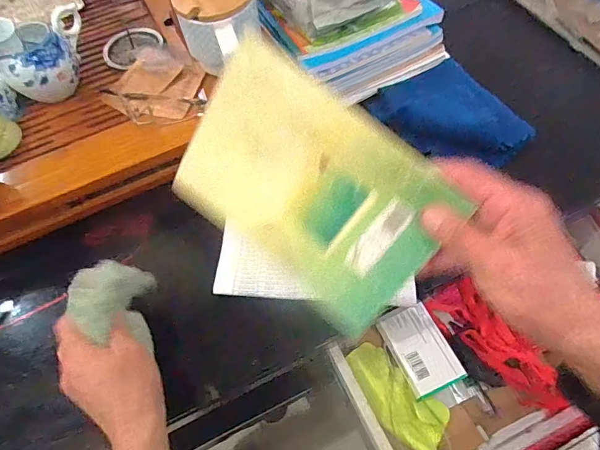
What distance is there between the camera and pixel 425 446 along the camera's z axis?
489mm

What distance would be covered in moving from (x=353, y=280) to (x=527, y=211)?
13.0cm

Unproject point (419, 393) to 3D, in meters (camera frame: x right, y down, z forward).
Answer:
(0.145, 0.204, 0.517)

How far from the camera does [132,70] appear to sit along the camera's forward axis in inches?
20.93

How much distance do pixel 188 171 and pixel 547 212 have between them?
10.19 inches

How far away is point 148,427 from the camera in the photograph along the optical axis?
1.083 ft

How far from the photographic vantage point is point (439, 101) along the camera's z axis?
53.8 cm

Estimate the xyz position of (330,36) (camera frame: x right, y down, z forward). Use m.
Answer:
(0.038, -0.236, 0.532)

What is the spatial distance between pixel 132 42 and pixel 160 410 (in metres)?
0.452

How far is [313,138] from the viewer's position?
12.03 inches

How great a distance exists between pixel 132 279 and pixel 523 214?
33.9cm

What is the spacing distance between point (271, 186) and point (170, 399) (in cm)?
35.9

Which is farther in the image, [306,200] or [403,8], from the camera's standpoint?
[403,8]

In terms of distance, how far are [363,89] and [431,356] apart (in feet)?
1.145

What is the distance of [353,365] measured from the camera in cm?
50.9

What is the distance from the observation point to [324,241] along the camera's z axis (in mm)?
330

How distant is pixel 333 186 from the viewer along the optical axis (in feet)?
1.030

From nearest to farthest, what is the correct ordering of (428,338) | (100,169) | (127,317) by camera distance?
1. (127,317)
2. (100,169)
3. (428,338)

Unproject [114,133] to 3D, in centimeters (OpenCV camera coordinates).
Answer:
(-21.1, -10.4, 48.5)

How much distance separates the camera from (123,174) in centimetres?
49.7

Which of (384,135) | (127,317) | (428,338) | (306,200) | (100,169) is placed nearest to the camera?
(384,135)

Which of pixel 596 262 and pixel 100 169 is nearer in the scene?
pixel 100 169

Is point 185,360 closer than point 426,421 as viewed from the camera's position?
No
